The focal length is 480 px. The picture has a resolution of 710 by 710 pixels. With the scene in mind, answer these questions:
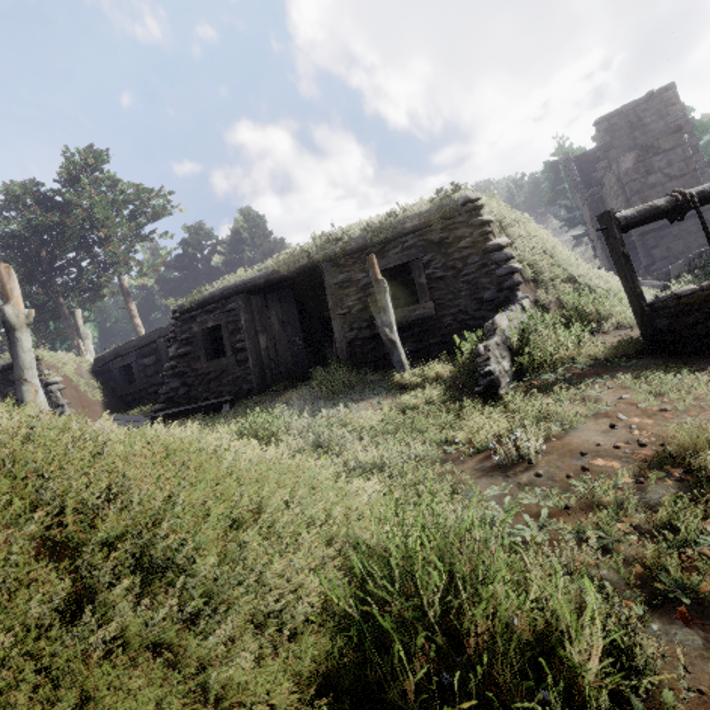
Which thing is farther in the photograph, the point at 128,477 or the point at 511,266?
the point at 511,266

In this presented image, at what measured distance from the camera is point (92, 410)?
51.0 feet

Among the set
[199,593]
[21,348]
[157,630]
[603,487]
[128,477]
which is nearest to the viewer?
[157,630]

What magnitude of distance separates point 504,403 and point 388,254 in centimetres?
506

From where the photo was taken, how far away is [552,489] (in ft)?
11.6

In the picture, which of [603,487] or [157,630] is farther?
[603,487]

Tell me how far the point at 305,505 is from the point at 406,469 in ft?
4.65

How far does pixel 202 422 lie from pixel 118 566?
7704 mm

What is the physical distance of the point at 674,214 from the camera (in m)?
6.09

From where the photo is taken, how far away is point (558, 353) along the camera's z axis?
6.54 m

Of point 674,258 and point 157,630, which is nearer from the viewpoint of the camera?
point 157,630

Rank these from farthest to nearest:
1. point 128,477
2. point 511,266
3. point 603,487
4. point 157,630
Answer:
point 511,266, point 603,487, point 128,477, point 157,630

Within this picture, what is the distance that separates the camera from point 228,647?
184 cm

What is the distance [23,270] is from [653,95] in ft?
116

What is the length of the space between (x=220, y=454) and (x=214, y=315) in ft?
31.6

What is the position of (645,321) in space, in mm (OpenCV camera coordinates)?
(3639, -420, 6027)

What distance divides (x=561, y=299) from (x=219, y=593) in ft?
29.1

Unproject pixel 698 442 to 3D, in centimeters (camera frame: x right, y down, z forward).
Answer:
(244, 62, 343)

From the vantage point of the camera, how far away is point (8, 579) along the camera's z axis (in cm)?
171

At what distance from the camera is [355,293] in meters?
10.3

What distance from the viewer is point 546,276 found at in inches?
378

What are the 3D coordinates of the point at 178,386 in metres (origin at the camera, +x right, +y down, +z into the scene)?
(-4.74, 0.84, 12.97)

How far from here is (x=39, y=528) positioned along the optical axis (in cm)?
175
